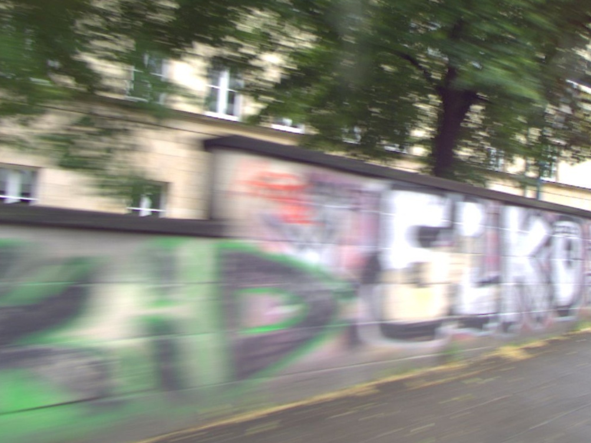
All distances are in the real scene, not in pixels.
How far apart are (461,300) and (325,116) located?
4.79 m

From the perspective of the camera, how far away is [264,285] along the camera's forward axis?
4.04 meters

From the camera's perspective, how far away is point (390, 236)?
4.91 metres

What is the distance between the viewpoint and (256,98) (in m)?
8.71

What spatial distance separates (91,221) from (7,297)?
0.54 m

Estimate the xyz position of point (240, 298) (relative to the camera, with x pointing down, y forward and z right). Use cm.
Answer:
(49, 387, -36)

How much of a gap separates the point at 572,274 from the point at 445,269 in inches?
109

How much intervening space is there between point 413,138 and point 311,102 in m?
2.94

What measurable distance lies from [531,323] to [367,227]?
300cm

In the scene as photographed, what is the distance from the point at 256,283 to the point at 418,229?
1.79m

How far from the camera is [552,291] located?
686cm

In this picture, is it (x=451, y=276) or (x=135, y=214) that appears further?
(x=451, y=276)

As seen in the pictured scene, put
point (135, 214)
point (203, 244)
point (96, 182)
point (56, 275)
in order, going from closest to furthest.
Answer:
1. point (56, 275)
2. point (135, 214)
3. point (203, 244)
4. point (96, 182)

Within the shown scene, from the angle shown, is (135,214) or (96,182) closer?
(135,214)

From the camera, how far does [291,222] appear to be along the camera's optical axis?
4.18 metres

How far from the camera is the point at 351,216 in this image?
4.58 m

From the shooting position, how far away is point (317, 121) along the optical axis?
8.74m

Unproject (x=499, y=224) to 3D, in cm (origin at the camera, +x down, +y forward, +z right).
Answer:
(3, 602, 215)

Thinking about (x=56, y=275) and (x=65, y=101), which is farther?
(x=65, y=101)

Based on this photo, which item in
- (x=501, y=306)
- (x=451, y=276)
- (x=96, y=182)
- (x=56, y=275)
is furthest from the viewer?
(x=501, y=306)

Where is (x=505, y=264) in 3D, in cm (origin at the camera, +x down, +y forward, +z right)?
(44, 607, 223)

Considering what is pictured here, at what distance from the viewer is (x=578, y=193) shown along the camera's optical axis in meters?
27.1

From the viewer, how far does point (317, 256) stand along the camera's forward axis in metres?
4.36
